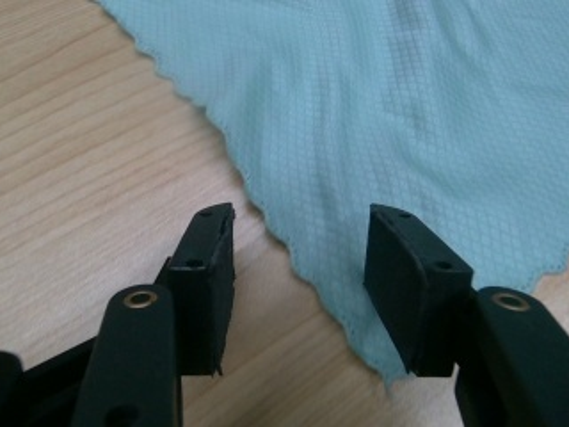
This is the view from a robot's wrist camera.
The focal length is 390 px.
foreground pick, the spot at pixel (386, 362) vs the spot at pixel (463, 47)	The spot at pixel (386, 362)
foreground pick, the spot at pixel (443, 150) vs the spot at pixel (260, 353)	The spot at pixel (260, 353)
foreground pick, the spot at pixel (40, 66) vs the spot at pixel (436, 369)	The spot at pixel (436, 369)
the spot at pixel (468, 369)–the spot at pixel (40, 66) distance	0.166 m
the spot at pixel (468, 369) depth from viewpoint	0.068 m
